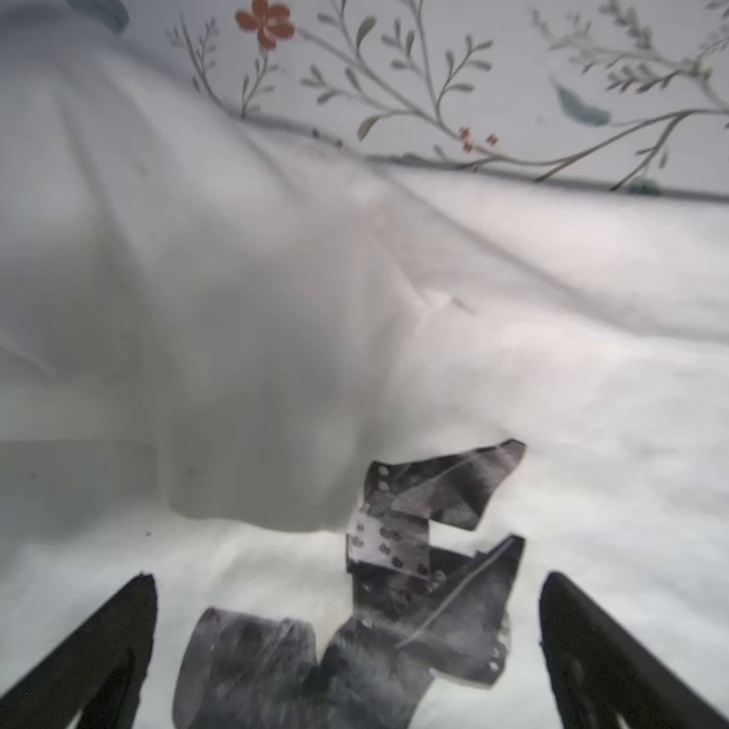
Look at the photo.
sideways + vertical offset from gripper axis to the cloth at pixel <177, 312>
Report lengths in centimetres. Answer in JSON. Count right and up as positive.
Answer:
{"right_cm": -5.3, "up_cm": 4.2}
How far forward is the cloth at pixel <177, 312>, measured from the fingertips along where the gripper points? Report lengths in centimetres. Answer in JSON.
Answer:
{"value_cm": 6.5}
